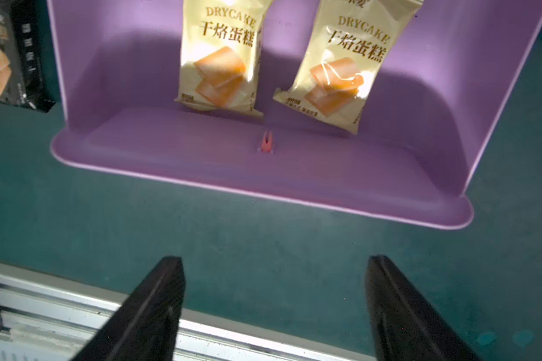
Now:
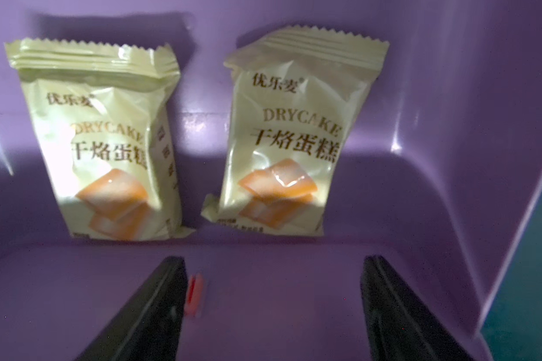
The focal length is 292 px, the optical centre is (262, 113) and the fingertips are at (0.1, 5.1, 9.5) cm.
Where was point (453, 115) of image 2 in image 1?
[466, 51]
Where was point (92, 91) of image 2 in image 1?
out of view
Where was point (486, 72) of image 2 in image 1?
[491, 17]
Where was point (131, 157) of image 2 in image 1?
[241, 38]
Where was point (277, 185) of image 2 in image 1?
[336, 78]
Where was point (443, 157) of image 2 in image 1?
[454, 80]
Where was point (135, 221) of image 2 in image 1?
[229, 90]
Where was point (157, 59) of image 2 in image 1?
out of view
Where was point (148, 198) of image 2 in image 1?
[245, 71]
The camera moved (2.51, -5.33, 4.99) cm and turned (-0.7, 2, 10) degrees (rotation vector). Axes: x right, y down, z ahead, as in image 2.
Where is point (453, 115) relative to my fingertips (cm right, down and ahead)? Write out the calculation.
Match in image 1: (466, 51)
Lens distortion: small
Corrected for the turn = (466, 51) rotated by (0.7, -2, -10) degrees = (438, 16)
Parallax in y = 16 - 115 = -99 px
Pixels from centre = 16 - 113 = -97 px
Depth = (focal length · move down - pixels from centre · move ahead) / parallax = (292 · (-5.33) - (-97) · 4.99) / (-99) = (-1556.36 - (-484.03)) / (-99) = -1072.33 / (-99) = 10.8 cm
Right of the camera = (x - centre x) · depth / focal length = (453 - 262) · 10.8 / 292 = 7.1 cm
Down from the camera = (y - centre y) · depth / focal length = (115 - 113) · 10.8 / 292 = 0.1 cm
From the fingertips = (right, down, depth) - fingertips = (7.1, 0.1, 10.8) - (0.1, 5.1, 9.5) = (7.0, -5.0, 1.3) cm
Would closing now pinch that exact spot? no
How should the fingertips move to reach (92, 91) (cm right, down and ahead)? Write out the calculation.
Match in image 1: out of view, so can't triangulate
Depth by eye ≈ 9.7 cm
Right of the camera = (x - centre x) · depth / focal length = (92 - 262) · 9.7 / 292 = -5.6 cm
Down from the camera = (y - centre y) · depth / focal length = (91 - 113) · 9.7 / 292 = -0.7 cm
From the fingertips = (right, down, depth) - fingertips = (-5.6, -0.7, 9.7) - (0.1, 5.1, 9.5) = (-5.7, -5.8, 0.2) cm
Would closing now pinch that exact spot? no
